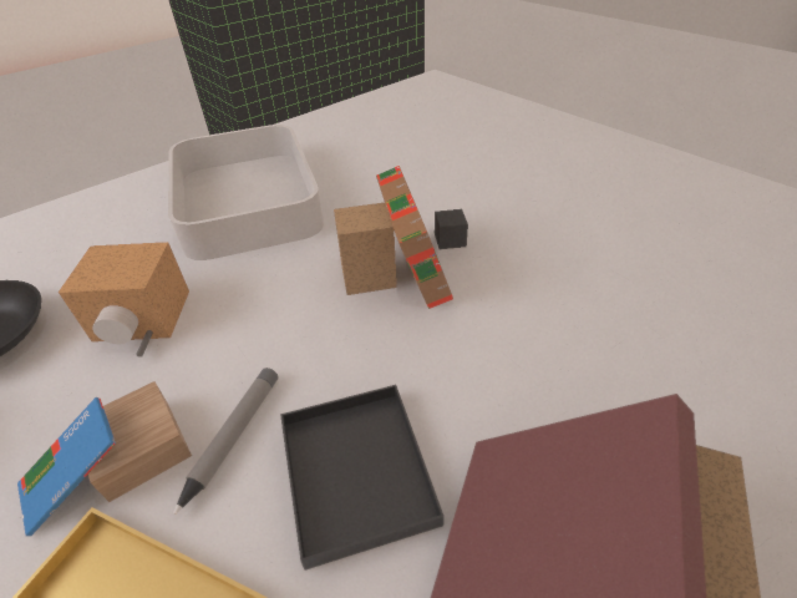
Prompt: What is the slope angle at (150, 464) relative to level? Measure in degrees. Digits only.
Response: 90

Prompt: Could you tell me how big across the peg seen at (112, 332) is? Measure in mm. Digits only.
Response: 29

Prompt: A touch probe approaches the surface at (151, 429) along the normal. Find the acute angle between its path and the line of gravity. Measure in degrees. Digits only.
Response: 0

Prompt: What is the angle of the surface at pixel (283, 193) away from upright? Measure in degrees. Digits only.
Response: 90

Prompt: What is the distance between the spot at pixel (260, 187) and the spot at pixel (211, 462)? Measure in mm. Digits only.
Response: 371

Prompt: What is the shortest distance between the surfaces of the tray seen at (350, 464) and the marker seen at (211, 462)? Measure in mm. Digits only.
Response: 22

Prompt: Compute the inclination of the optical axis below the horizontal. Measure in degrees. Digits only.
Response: 43

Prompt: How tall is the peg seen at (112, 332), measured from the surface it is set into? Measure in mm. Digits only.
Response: 15

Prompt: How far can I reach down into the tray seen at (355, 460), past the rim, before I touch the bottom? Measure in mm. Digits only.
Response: 12

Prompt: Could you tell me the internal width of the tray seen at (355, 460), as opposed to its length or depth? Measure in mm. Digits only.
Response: 81

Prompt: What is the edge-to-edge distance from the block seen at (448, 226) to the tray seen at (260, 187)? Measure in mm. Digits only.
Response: 122

